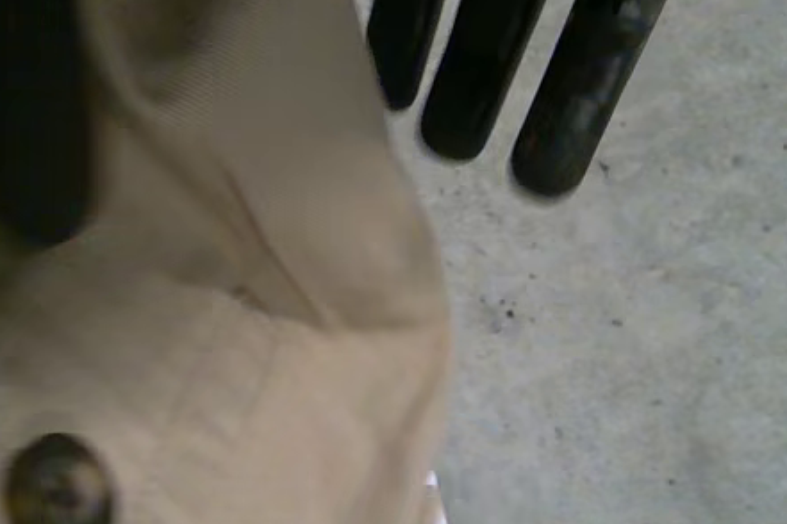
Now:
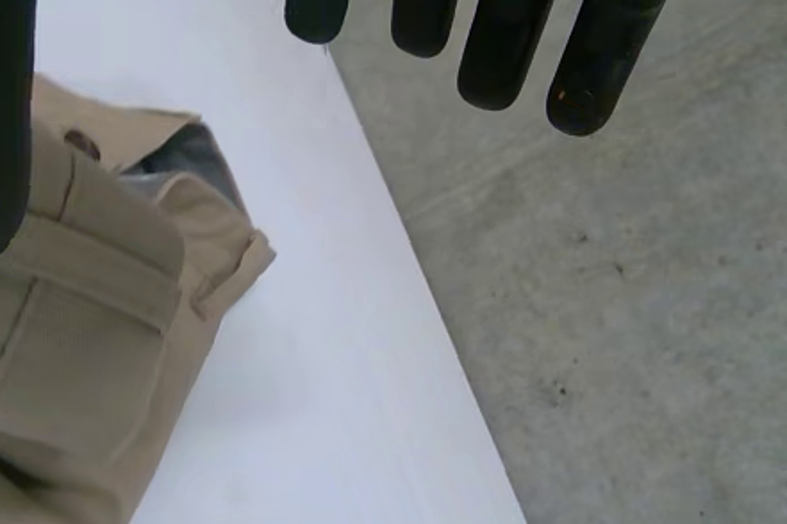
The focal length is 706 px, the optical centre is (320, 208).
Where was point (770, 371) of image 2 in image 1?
[785, 300]
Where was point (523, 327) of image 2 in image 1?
[473, 231]
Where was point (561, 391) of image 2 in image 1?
[508, 313]
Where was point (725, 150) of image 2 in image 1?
[756, 33]
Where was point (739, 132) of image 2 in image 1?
[777, 14]
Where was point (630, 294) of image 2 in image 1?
[615, 198]
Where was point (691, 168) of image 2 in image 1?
[711, 52]
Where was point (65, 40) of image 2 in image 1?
out of view
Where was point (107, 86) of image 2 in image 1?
out of view
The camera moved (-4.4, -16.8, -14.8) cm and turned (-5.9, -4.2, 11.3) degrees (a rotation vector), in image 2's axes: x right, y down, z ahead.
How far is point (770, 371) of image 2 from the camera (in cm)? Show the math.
Same point in image 1: (785, 300)
Lens distortion: small
With the camera's turn undone = (785, 300) rotated by (5.9, 4.2, -11.3) degrees = (864, 127)
Disparity in y = 127 − 371 = -244 px
Pixels from centre = 127 − 208 = -81 px
Depth = (focal length × move down − pixels from centre × move ahead) / disparity = (706 × (-16.8) − (-81) × (-14.8)) / (-244) = (-11860.8 − 1198.8) / (-244) = -13059.6 / (-244) = 53.5 cm
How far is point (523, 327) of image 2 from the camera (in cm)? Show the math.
Same point in image 1: (473, 231)
Lens distortion: small
With the camera's turn undone = (473, 231) rotated by (5.9, 4.2, -11.3) degrees = (523, 122)
Disparity in y = 122 − 327 = -205 px
Pixels from centre = 122 − 208 = -86 px
Depth = (focal length × move down − pixels from centre × move ahead) / disparity = (706 × (-16.8) − (-86) × (-14.8)) / (-205) = (-11860.8 − 1272.8) / (-205) = -13133.6 / (-205) = 64.1 cm
